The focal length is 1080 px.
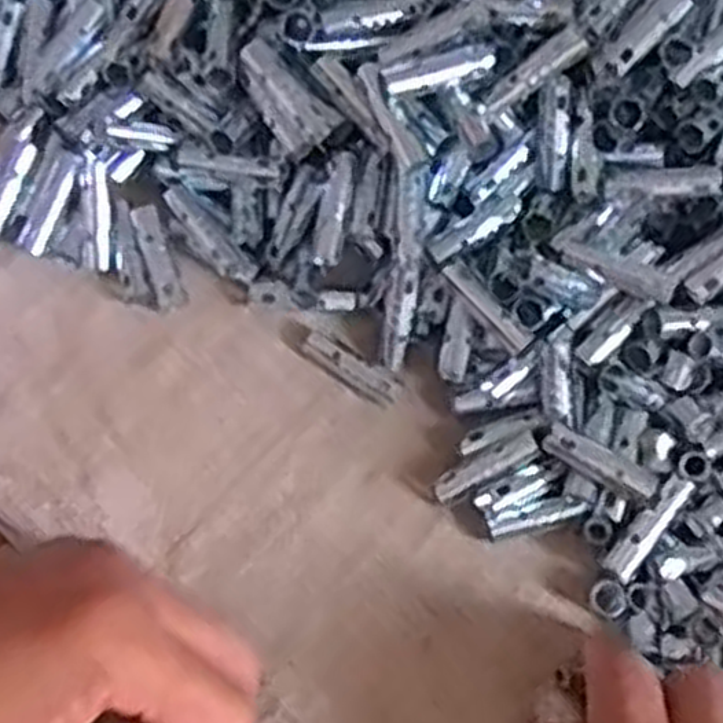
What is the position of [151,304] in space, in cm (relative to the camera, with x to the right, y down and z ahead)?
(-7.5, -2.0, 38.6)

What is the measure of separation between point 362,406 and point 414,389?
20mm

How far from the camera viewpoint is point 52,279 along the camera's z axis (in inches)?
15.38

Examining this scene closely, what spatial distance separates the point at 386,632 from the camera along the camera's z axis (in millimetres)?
362

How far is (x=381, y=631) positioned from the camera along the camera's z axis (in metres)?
0.362

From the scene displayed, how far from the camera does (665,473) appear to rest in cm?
35.9

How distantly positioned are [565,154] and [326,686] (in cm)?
20.0

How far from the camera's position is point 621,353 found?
0.372 metres

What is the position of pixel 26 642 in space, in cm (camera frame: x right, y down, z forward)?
(-8.0, 6.7, 25.4)

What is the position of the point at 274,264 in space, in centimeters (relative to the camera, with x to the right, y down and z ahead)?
(-3.2, -3.5, 39.0)

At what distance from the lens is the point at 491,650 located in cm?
36.3

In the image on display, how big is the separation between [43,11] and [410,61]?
142mm

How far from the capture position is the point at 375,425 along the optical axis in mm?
388

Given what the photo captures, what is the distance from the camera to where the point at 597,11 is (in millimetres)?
359

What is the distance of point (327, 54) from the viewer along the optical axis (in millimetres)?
367

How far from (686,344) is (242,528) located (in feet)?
0.536

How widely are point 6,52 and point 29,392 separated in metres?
0.128
